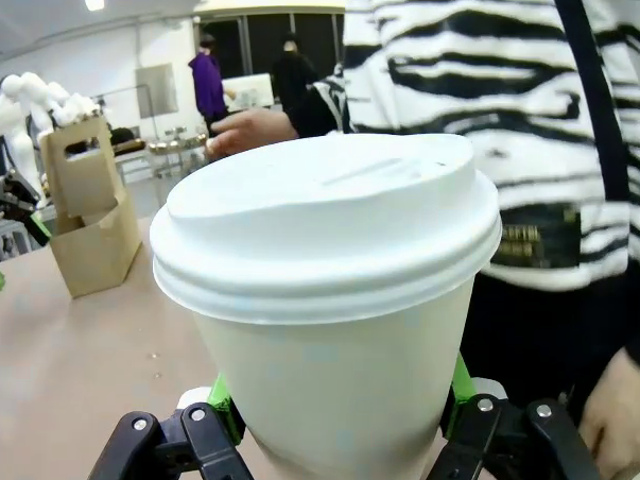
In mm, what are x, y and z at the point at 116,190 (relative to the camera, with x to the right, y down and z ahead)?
(-302, -75, 516)

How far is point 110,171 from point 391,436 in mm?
543

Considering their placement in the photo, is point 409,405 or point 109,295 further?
point 109,295

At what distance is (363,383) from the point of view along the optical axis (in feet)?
0.25

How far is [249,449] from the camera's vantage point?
23.0 centimetres

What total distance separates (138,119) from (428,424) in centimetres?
649.9

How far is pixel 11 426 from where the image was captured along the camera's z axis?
0.24 m

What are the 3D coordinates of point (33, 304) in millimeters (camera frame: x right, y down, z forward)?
(-414, 89, 443)

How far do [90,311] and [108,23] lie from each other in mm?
6313

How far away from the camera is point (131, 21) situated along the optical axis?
16.289ft

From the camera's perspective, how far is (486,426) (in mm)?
83

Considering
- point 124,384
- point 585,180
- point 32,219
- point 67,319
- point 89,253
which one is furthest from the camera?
point 89,253

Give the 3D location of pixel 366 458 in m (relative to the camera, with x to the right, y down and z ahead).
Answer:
(0.013, 0.060, 0.093)

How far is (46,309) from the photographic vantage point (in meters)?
0.43

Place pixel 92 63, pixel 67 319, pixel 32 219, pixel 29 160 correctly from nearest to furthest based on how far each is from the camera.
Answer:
pixel 32 219
pixel 67 319
pixel 29 160
pixel 92 63

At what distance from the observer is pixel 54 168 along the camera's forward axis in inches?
17.76

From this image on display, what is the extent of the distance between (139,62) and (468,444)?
661.4 cm

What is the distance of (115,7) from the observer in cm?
413.6

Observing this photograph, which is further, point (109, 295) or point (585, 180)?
point (109, 295)

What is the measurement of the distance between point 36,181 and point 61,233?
1.66 metres

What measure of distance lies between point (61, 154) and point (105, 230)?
14.4 cm

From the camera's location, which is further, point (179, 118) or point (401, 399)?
point (179, 118)

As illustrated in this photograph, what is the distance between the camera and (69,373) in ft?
1.02
